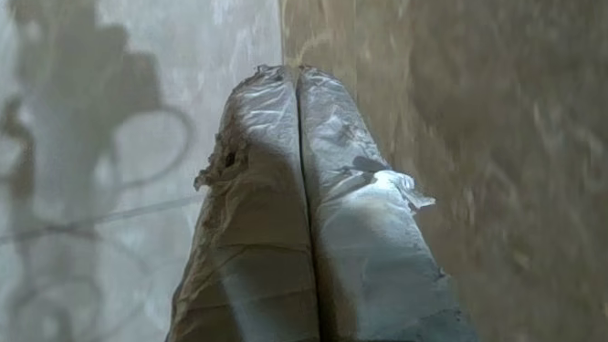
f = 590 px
Of the pair the surface at [588, 84] and the surface at [220, 31], the one farther out is the surface at [220, 31].
Along the camera's viewing axis, the surface at [539, 304] is thirty-nine centimetres out.
The camera is separated from the surface at [108, 278] by sixty-two centimetres.
In this photo, of the surface at [135, 337] and the surface at [477, 206], the more distant one is the surface at [135, 337].
The surface at [111, 124] and the surface at [477, 206] sit about thirty-five centimetres from each other.
The range from the camera to the surface at [111, 124] is fifty-seven centimetres.
